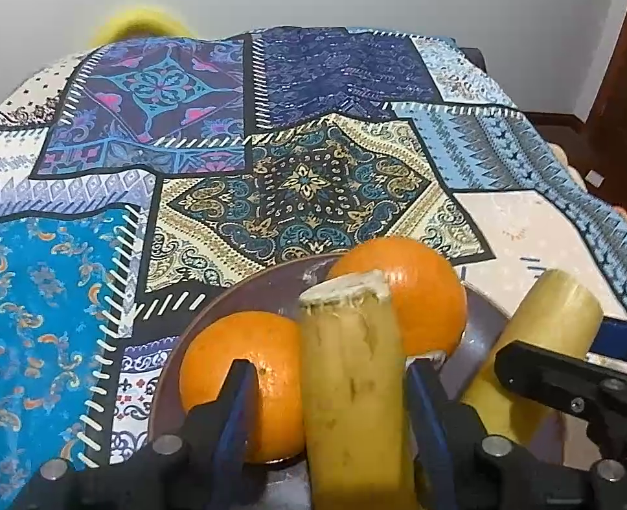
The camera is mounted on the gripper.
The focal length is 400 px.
(1) From where this photo was taken, how far away is point <293, 429>?
Solution: Close to 5.3 inches.
(2) depth of point <140, 362>
Solution: Roughly 7.5 inches.
(3) Point <390, 63> to point <164, 488>, how far?
Solution: My estimate is 18.5 inches.
(4) Please determine whether point <578, 333> is closer to the camera than point <164, 488>. Yes or no?
Solution: No
(5) Could you work out the distance between point <111, 422> and point <546, 26>?
Solution: They're about 76.1 inches apart.
(6) Say the depth of point <111, 422>.
Solution: Maybe 6.3 inches.
(7) From the camera, how far is point <390, 63>?
Solution: 16.9 inches.
(8) Where along the depth axis is point <546, 26>, counting from the camera?
Solution: The depth is 51.9 inches.
